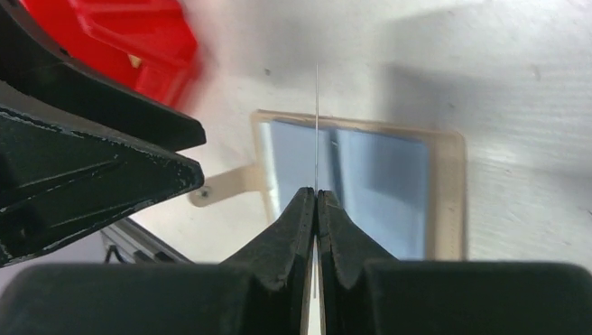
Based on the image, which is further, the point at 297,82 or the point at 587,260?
the point at 297,82

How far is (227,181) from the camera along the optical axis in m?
0.30

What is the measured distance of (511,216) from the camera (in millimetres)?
166

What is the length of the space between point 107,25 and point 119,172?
15.1 centimetres

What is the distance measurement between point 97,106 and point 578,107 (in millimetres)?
221

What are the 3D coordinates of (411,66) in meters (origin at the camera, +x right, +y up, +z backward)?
(0.055, 0.048, -0.180)

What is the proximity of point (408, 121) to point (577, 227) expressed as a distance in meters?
0.08

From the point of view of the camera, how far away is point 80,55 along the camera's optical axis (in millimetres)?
376

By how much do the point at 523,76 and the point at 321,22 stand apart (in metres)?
0.11

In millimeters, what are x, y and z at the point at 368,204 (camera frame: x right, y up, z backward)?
(43, -21, -227)

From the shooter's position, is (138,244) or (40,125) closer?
(40,125)

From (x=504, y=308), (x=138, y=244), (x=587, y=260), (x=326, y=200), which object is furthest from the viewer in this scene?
(x=138, y=244)

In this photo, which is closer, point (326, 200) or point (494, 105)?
point (326, 200)

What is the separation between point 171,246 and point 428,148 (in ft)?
1.38

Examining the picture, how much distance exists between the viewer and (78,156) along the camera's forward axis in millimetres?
164

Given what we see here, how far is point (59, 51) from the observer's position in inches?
7.94

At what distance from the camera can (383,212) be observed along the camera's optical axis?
22.0cm

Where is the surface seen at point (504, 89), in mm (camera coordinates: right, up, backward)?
(85, 32, -152)

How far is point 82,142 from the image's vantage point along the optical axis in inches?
6.41

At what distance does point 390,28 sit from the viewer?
183 millimetres

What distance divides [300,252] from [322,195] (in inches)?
1.92

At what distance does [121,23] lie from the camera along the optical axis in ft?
0.92

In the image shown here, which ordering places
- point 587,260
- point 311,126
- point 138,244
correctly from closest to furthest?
point 587,260 < point 311,126 < point 138,244
